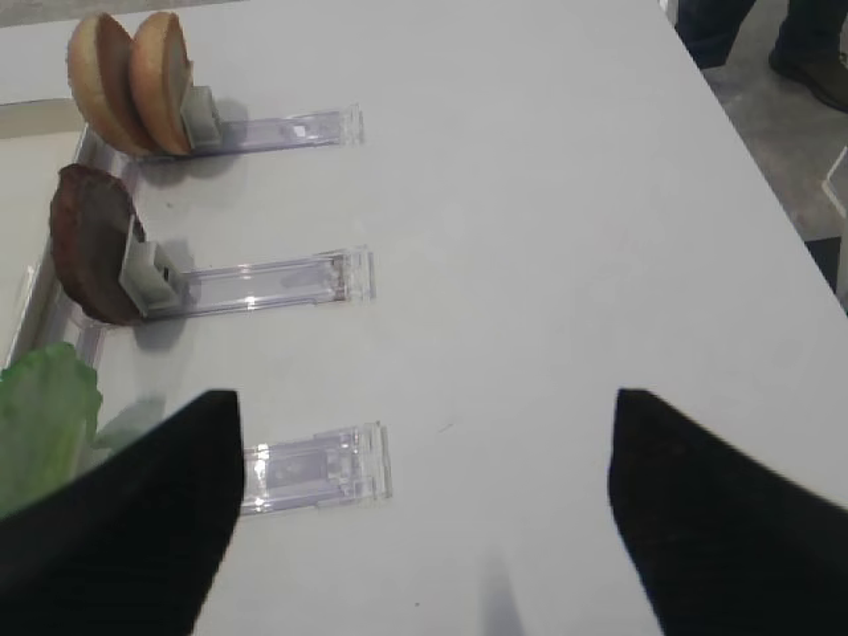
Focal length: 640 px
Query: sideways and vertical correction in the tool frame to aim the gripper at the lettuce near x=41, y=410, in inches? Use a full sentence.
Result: It's 6.0 in to the left and 2.7 in down in the gripper's frame.
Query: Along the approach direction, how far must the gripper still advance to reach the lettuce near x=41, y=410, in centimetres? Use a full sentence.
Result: Moving straight along its axis, the tool tip reaches the level of the lettuce near x=41, y=410 after 12.1 cm.
